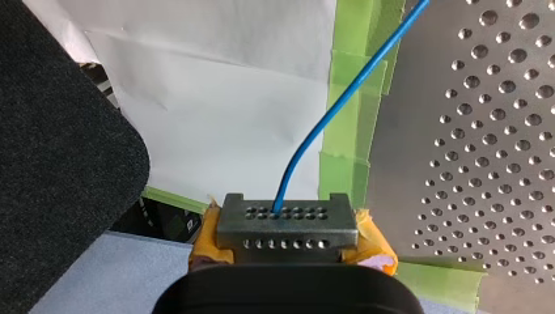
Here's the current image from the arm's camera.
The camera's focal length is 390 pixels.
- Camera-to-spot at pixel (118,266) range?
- around 48.8 centimeters
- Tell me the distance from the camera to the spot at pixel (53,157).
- around 40.9 centimeters
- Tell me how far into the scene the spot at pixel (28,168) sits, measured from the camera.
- around 39.1 centimeters
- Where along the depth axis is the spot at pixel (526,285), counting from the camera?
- around 34.0 centimeters
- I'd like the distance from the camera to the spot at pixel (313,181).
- around 36.6 centimeters
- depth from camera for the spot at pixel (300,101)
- around 31.4 centimeters
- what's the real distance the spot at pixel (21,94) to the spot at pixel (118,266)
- around 22.5 centimeters
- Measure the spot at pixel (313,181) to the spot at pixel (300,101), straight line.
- around 8.5 centimeters
